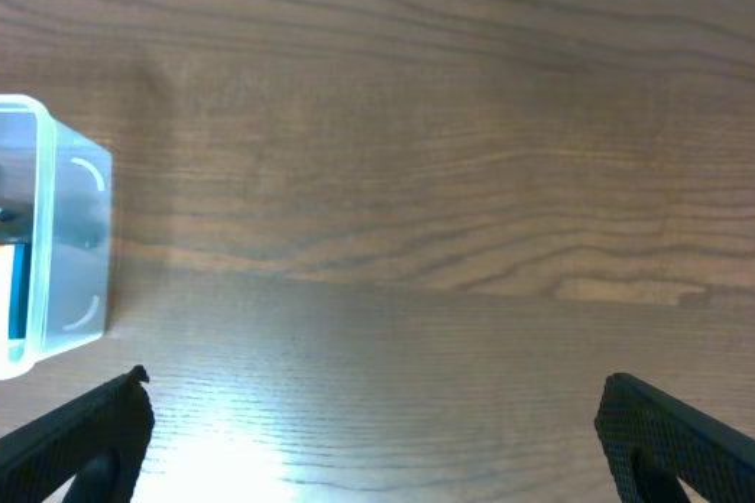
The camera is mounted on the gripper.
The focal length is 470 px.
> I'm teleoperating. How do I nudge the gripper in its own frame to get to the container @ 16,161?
left by 30.5 centimeters, down by 3.2 centimeters, forward by 31.6 centimeters
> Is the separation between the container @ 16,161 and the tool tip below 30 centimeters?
no
